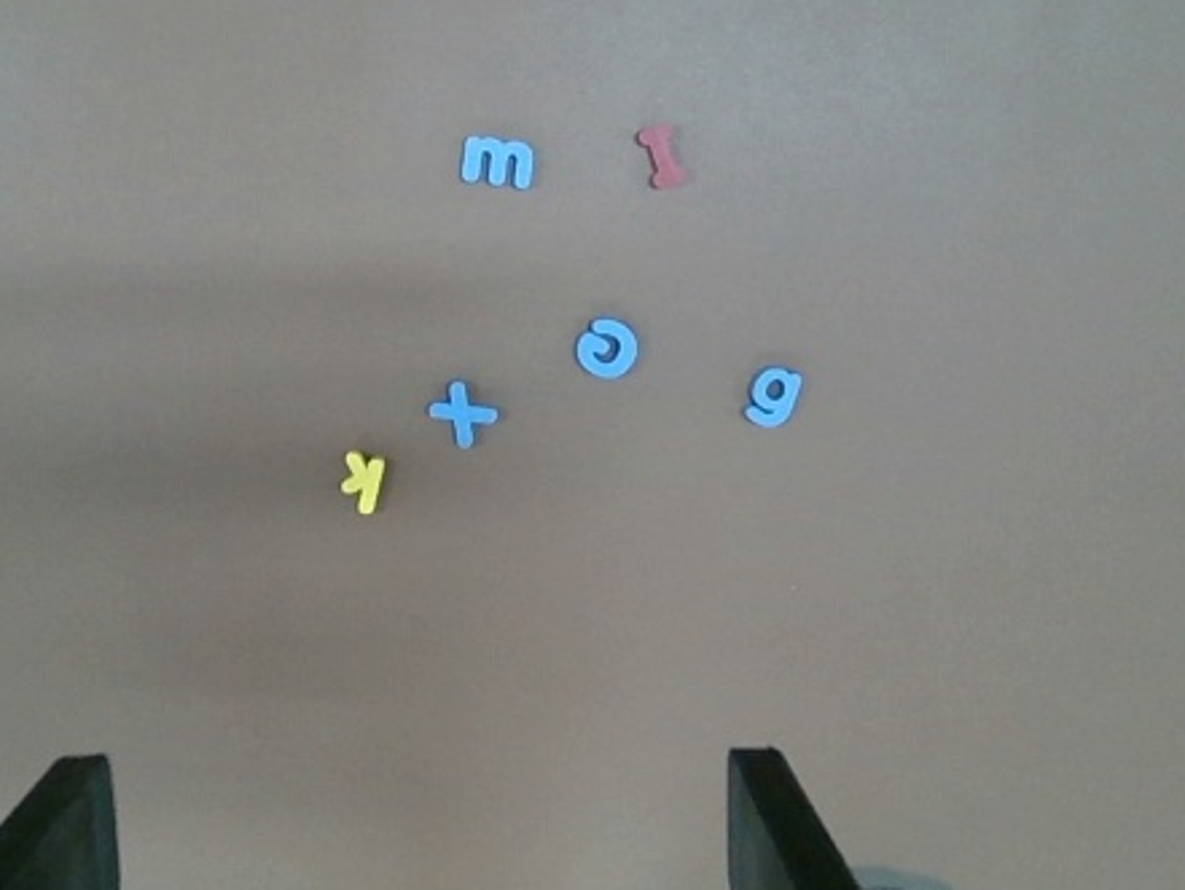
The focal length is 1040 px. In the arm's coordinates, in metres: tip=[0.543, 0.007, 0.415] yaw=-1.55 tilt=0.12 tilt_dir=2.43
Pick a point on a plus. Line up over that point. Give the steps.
Plus: at (463, 415)
Going straight down, the gripper lands at: (527, 339)
Offset right in the picture ≈ -0.035 m
Offset up in the picture ≈ -0.041 m
Picture right, in the arm's axes = (cos(yaw), sin(yaw)) = (cos(-1.55), sin(-1.55)) = (0.021, -1.000)
Picture up, in the arm's axes = (-sin(yaw), cos(yaw)) = (1.000, 0.021)
Move = offset right * picture right + offset up * picture up = -0.035 * (0.021, -1.000) + (-0.041) * (1.000, 0.021) = (-0.042, 0.034) m
Target = tip + move = (0.543, 0.007) + (-0.042, 0.034) = (0.501, 0.041) m
Distance to move = sqrt((-0.042)^2 + 0.034^2) = 0.054 m
Lined up to begin with (within 0.02 m)? 0.054 >= 0.02, so no
